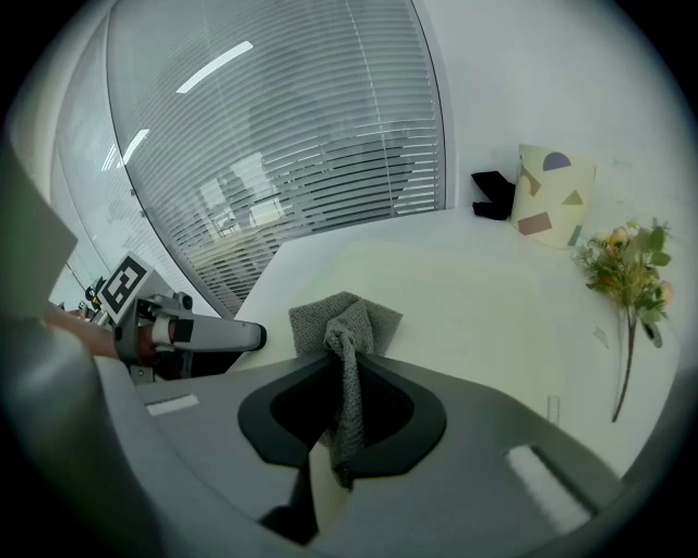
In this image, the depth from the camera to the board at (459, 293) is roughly 197 millimeters.
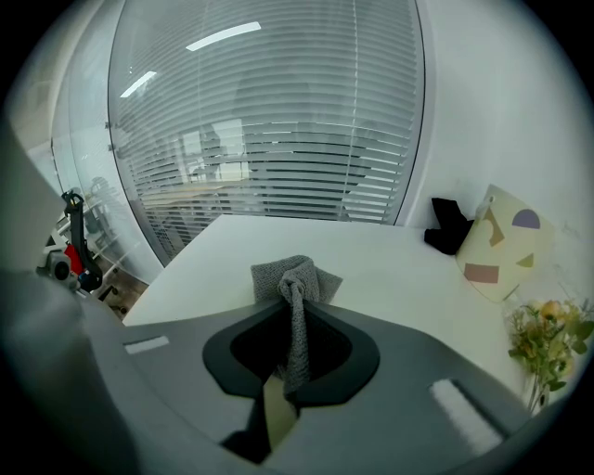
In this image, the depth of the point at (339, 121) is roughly 254 millimeters.
